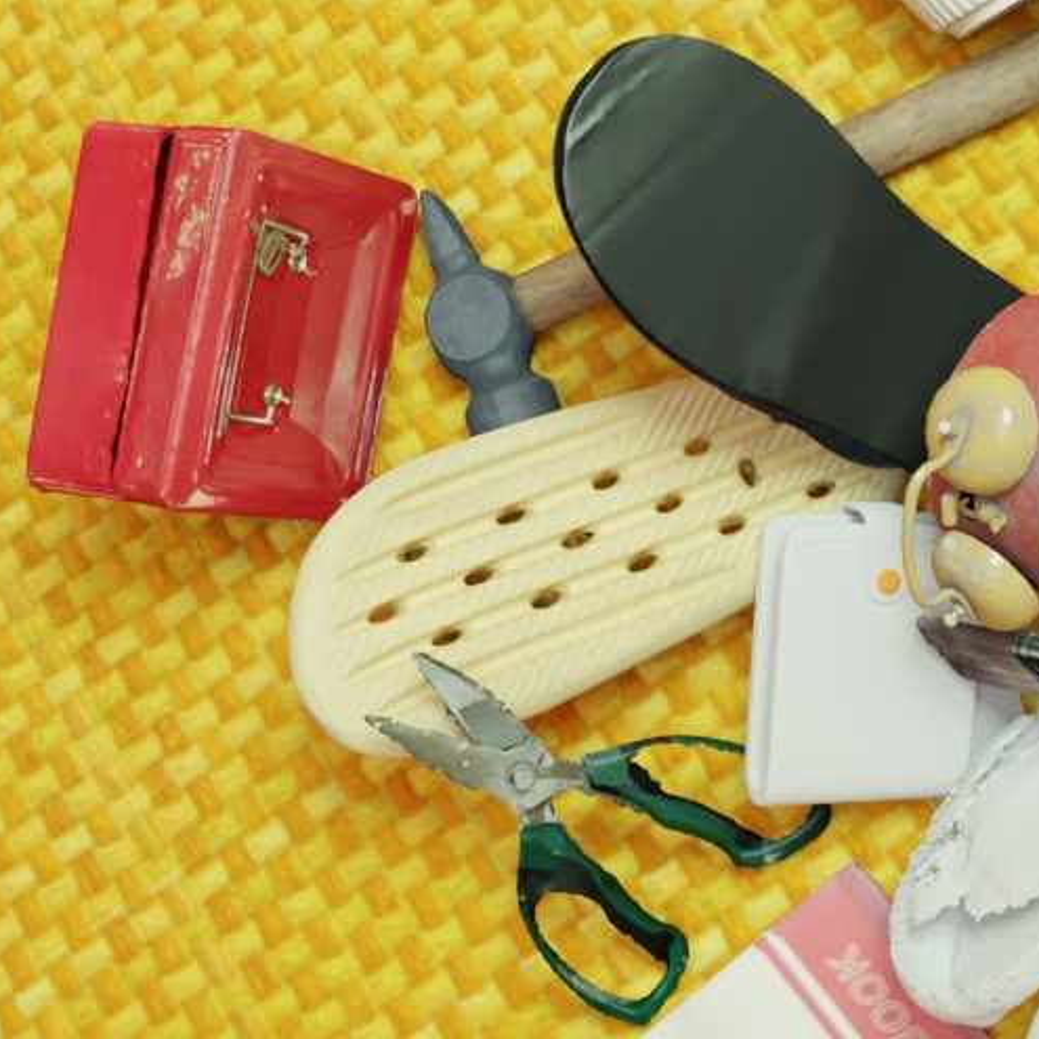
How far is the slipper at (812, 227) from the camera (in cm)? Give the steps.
Edge pixels: (573, 90), (933, 398)
Actual span parallel to the image plane ≈ 18.6 cm
Span in pixels = √((933 − 573)² + (398 − 90)²) = 474 px
Focal length ≈ 1930 px
Distance from the camera = focal length × actual span ÷ span in pixels = 1930 × 18.6 ÷ 474 = 75.7 cm
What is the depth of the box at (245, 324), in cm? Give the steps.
Edge pixels: (253, 131), (187, 512)
Actual span parallel to the image plane ≈ 16.2 cm
Span in pixels = √((253 − 187)² + (512 − 131)²) = 387 px
Distance from the camera = focal length × actual span ÷ span in pixels = 1930 × 16.2 ÷ 387 = 80.8 cm
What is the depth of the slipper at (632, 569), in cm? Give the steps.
Edge pixels: (306, 709), (899, 472)
Actual span parallel to the image plane ≈ 26.3 cm
Span in pixels = √((899 − 306)² + (709 − 472)²) = 639 px
Distance from the camera = focal length × actual span ÷ span in pixels = 1930 × 26.3 ÷ 639 = 79.4 cm
